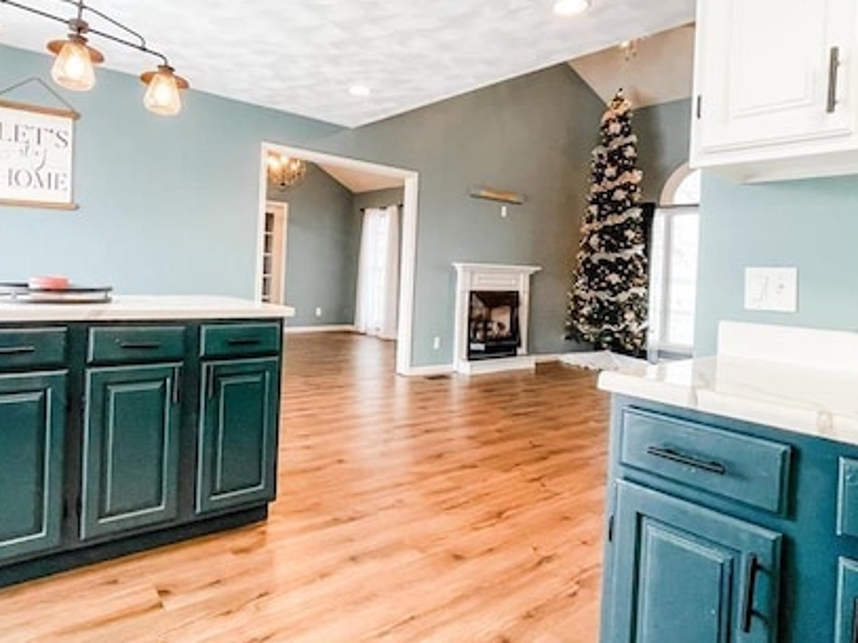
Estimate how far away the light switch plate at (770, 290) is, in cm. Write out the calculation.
Endpoints: (743, 290), (798, 290)
Real size ≈ 15.2 cm
Size in the image = 798 - 743 = 55 px
Focal length ≈ 560 px
Depth = focal length · real size / size in the image = 560 · 15.2 / 55 = 154.8 cm
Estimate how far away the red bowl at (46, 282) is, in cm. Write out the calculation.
Endpoints: (27, 282), (70, 282)
Real size ≈ 16.6 cm
Size in the image = 70 - 27 = 43 px
Depth = focal length · real size / size in the image = 560 · 16.6 / 43 = 216.2 cm
